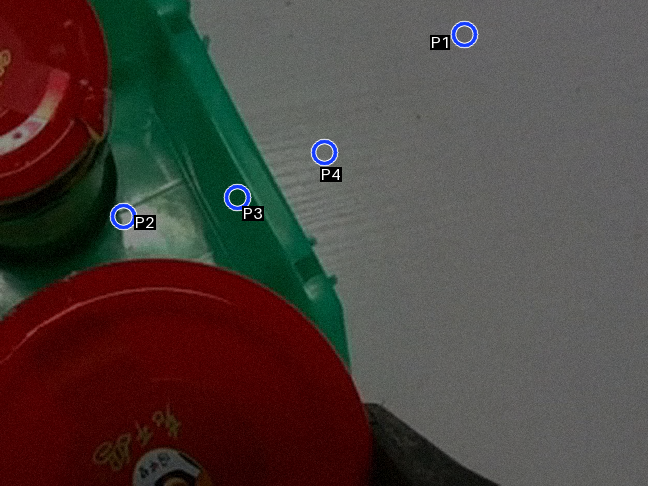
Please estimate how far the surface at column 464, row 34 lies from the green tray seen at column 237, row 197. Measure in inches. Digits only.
5.9
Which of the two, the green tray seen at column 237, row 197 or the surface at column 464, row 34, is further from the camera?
surface at column 464, row 34
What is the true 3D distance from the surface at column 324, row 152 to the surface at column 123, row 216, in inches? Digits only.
3.5
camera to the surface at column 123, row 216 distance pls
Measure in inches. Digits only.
12.8
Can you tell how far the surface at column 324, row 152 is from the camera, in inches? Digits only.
13.8
